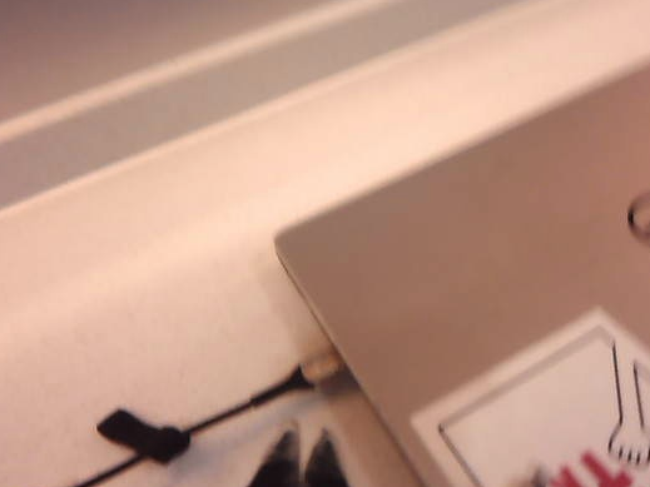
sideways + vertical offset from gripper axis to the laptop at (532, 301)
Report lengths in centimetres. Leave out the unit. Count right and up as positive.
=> (8.2, -6.8)
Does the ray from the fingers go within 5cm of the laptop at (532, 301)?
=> no
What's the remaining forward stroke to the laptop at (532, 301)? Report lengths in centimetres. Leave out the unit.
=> 13.3
